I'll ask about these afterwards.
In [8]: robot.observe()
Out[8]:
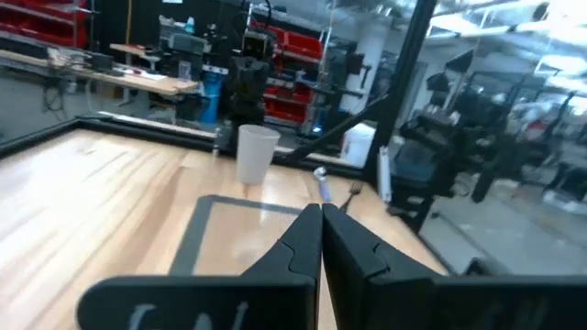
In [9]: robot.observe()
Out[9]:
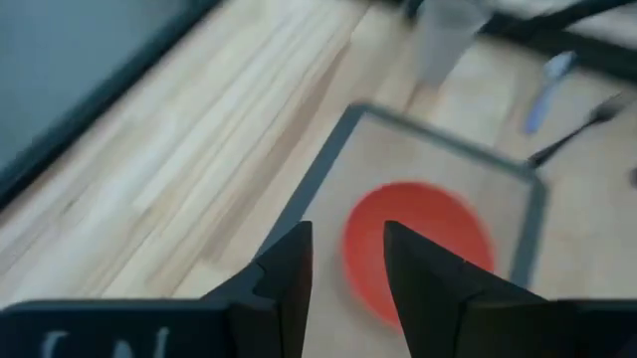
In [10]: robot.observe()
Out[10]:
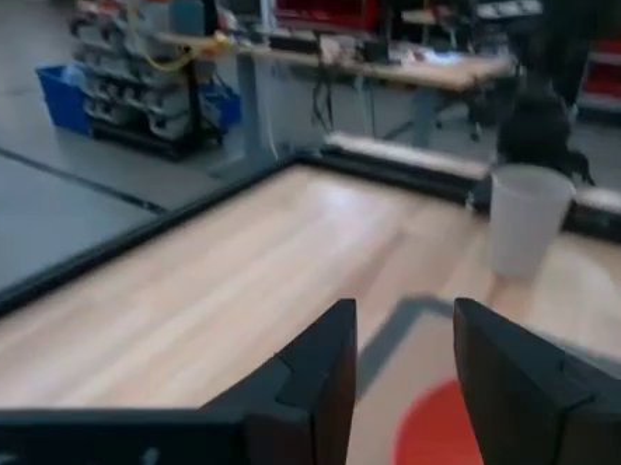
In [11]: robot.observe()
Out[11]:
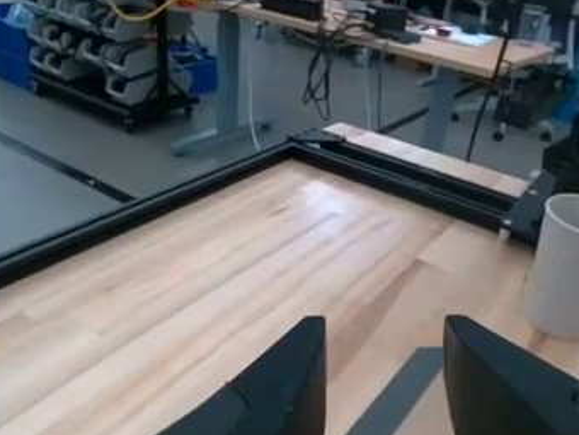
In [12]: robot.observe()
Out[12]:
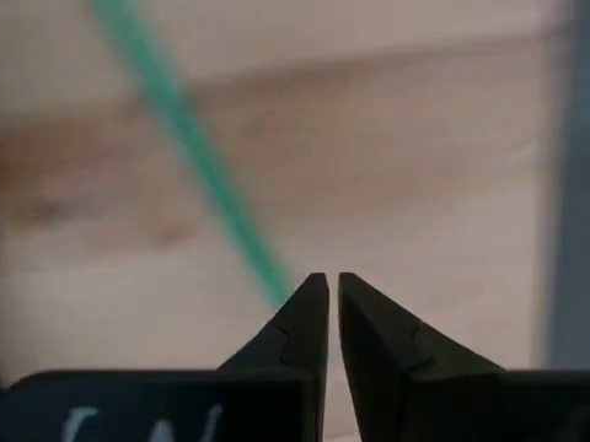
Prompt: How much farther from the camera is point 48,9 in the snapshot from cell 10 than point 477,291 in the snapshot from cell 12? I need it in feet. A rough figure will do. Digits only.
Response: 19

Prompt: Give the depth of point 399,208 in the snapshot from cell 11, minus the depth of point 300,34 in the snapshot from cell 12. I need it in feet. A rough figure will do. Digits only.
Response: 2

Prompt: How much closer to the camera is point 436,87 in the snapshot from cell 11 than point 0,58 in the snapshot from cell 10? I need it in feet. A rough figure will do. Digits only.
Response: 8

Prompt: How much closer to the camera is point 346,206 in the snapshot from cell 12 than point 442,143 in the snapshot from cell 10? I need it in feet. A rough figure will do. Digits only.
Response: 10

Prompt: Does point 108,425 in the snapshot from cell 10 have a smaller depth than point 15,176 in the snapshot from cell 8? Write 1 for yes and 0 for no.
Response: 1

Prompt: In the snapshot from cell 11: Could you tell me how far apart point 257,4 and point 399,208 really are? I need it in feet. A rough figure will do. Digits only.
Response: 6

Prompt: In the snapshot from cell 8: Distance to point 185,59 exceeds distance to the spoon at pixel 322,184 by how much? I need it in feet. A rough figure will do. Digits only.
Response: 6

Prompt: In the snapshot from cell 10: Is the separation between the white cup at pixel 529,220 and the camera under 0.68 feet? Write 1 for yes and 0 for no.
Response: 0

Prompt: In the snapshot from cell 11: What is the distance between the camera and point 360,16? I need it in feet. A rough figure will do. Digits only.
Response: 7

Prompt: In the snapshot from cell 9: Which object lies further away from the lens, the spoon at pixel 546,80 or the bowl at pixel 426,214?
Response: spoon

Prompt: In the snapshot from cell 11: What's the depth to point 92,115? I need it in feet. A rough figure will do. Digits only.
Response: 11

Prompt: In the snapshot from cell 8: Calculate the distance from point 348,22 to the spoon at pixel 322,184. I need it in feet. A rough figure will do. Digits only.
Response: 15

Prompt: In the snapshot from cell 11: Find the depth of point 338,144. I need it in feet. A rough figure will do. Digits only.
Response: 3

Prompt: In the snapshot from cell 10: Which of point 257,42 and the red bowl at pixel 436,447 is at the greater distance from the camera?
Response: point 257,42

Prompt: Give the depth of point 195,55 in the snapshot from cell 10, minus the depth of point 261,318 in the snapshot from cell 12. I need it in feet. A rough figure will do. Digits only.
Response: 9

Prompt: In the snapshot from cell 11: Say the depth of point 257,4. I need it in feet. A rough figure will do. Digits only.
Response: 8

